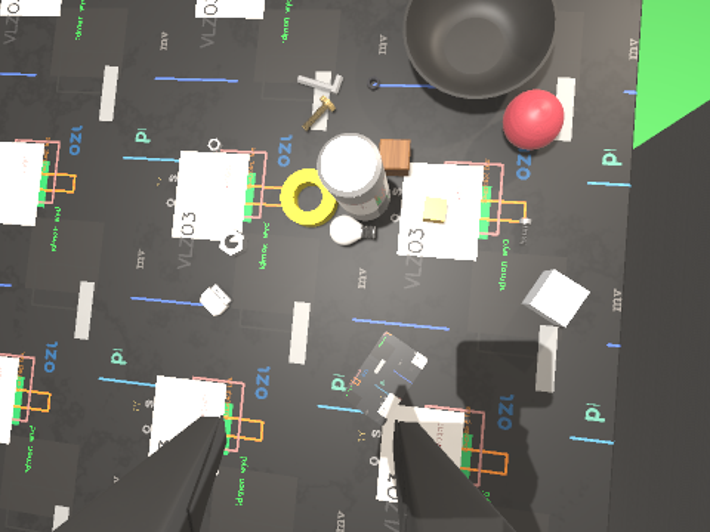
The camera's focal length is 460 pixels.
Forward distance along the gripper's pointing direction, fingertips to the cube at (434,210) (millimetres)?

roughly 354mm

In the approach direction, what's the distance between the fingertips and the can at (354,175) (millimetres)?

roughly 270mm

How far must you still advance to be level with pixel (465,421) (millimetres)?

roughly 265mm

How far does the block at (555,297) sit from the gripper fingertips (millimetres)?

roughly 371mm

How far from the tips of my gripper is the bulb at (349,231) (millimetres)?

roughly 357mm

Lateral offset direction of the block at (395,155) relative to the TCP: left or right?

right

